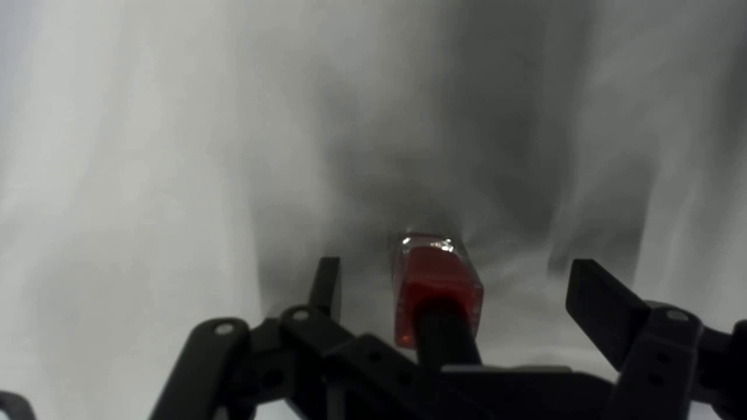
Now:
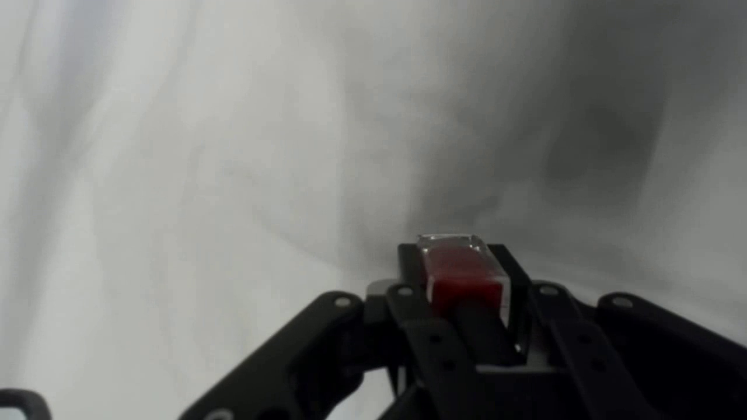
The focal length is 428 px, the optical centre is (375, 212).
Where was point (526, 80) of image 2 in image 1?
[549, 136]
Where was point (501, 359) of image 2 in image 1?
on the gripper
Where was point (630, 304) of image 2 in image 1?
on the gripper
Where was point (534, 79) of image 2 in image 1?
[559, 134]
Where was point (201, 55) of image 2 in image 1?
[134, 139]
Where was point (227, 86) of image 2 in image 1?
[173, 173]
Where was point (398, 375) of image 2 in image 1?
on the gripper
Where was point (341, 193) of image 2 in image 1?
hidden
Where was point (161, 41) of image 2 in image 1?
[77, 125]
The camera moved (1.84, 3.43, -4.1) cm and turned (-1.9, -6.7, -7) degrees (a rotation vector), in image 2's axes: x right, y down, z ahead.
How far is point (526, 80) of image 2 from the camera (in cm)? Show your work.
Same point in image 1: (549, 136)
Lens distortion: small
Without the rotation = (549, 136) rotated by (1.9, 6.7, 7) degrees = (621, 143)
Shift in x = 621 - 526 = 95 px
Pixels from centre = 621 - 375 = 246 px
Depth = (focal length * move right - pixels from centre * move ahead) / shift = (428 * 1.84 - 246 * (-4.1)) / 95 = (787.52 - (-1008.6)) / 95 = 1796.12 / 95 = 18.9 cm
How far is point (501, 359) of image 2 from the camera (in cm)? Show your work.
Same point in image 1: it moves with the camera, so can't triangulate
Depth ≈ 10.6 cm
